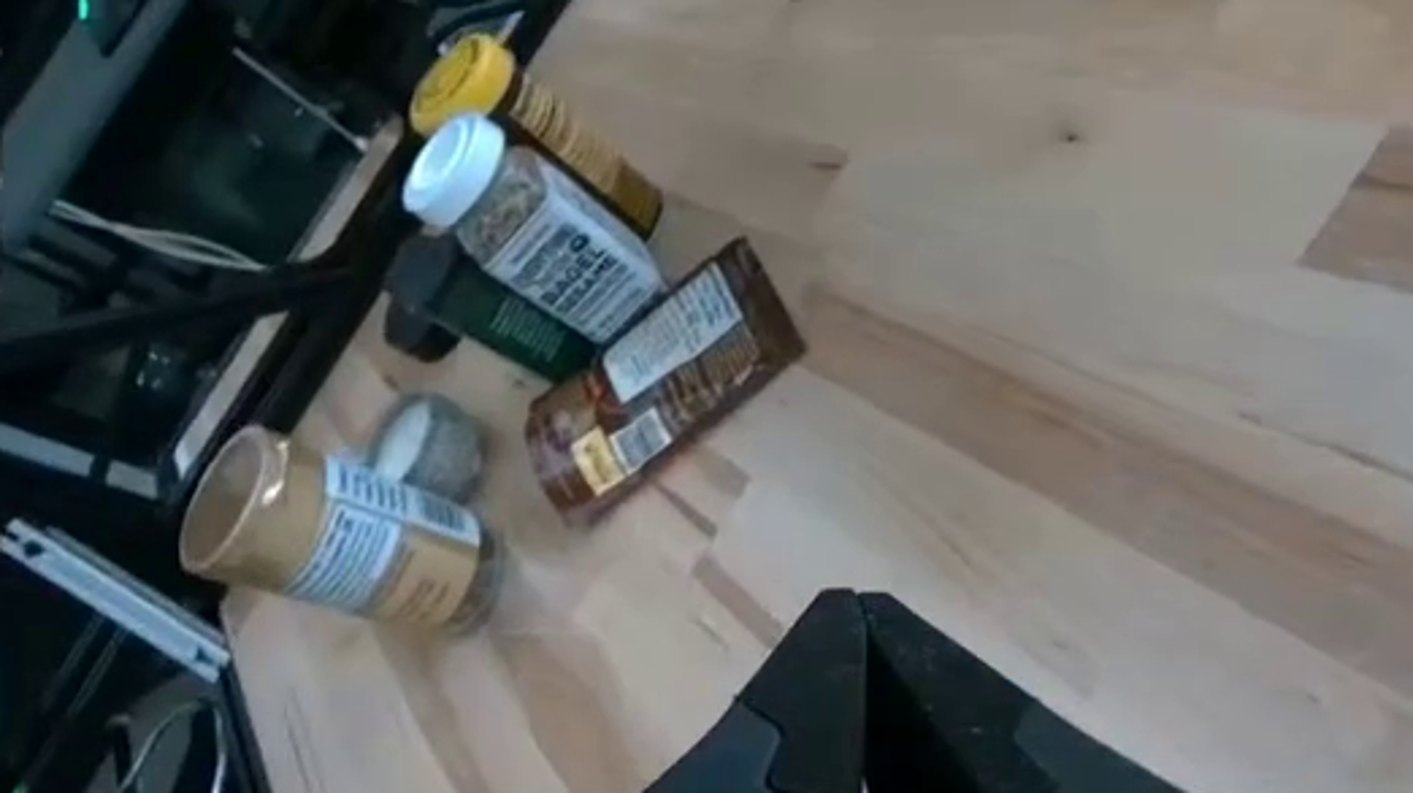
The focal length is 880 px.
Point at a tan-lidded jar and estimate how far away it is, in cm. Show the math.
Pixel: (307, 529)
Edges: (324, 604), (368, 471)
Span in pixels = √((368 − 324)² + (604 − 471)²) = 140 px
Real span ≈ 5.4 cm
Depth = focal length × real span / span in pixels = 880 × 5.4 / 140 = 33.9 cm
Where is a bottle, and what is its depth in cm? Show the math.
Pixel: (475, 79)
Edges: (429, 73), (631, 166)
Span in pixels = √((631 − 429)² + (166 − 73)²) = 222 px
Real span ≈ 9.2 cm
Depth = focal length × real span / span in pixels = 880 × 9.2 / 222 = 36.5 cm
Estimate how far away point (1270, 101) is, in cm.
25.3
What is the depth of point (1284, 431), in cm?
21.8
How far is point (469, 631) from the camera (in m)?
0.39
